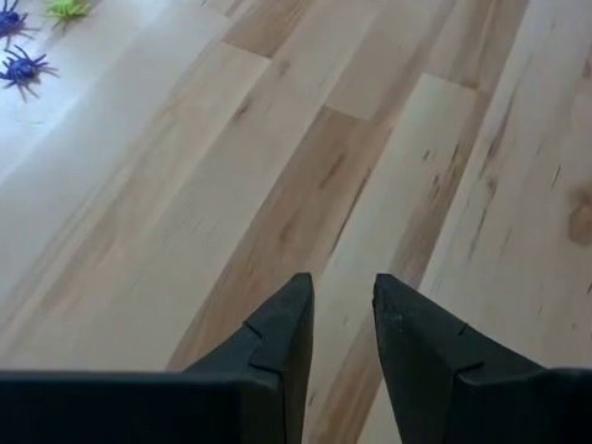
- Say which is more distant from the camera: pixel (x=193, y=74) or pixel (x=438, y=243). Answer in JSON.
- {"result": "pixel (x=193, y=74)"}
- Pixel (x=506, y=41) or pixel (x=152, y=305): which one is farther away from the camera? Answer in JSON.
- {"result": "pixel (x=506, y=41)"}
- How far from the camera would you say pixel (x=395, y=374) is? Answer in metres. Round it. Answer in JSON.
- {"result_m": 0.08}
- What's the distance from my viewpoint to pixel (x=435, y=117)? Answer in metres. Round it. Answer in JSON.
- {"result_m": 0.23}
